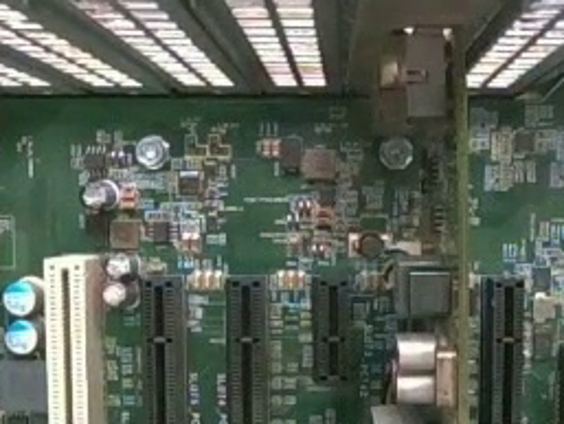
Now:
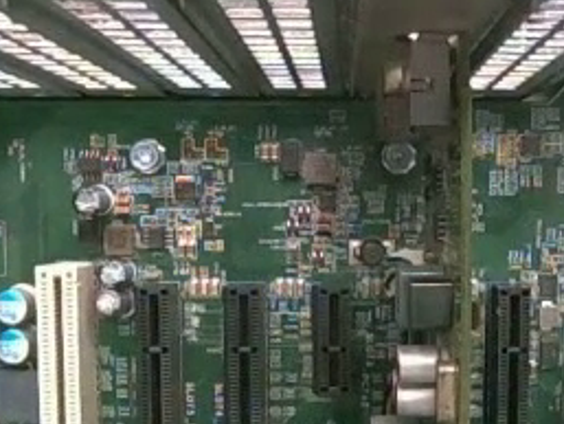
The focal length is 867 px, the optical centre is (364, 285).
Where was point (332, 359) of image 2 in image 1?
[332, 349]
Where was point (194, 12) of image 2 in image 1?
[203, 11]
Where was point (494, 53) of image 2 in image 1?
[488, 52]
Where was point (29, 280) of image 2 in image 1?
[38, 272]
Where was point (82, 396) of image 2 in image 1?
[89, 385]
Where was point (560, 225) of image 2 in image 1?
[553, 219]
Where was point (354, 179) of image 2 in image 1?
[353, 174]
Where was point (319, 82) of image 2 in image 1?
[319, 80]
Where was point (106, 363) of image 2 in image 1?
[112, 353]
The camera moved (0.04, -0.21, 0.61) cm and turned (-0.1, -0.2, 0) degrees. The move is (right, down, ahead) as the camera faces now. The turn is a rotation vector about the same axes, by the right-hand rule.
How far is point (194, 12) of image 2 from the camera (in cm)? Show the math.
Match in image 1: (203, 11)
Lens distortion: small
Without the rotation = (203, 11) rotated by (0.1, 0.2, 0) degrees = (206, 10)
Shift in x = 206 - 194 = 12 px
Pixels from centre = 206 - 364 = -158 px
Depth = (focal length × move right - pixels from centre × move ahead) / shift = (867 × 0.04 - (-158) × 0.61) / 12 = (34.68 - (-96.38)) / 12 = 131.06 / 12 = 10.9 cm
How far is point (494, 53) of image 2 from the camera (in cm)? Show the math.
Match in image 1: (488, 52)
Lens distortion: small
Without the rotation = (488, 52) rotated by (0.1, 0.2, 0) degrees = (491, 50)
Shift in x = 491 - 494 = -3 px, too small to triangulate
Depth ≈ 14.2 cm
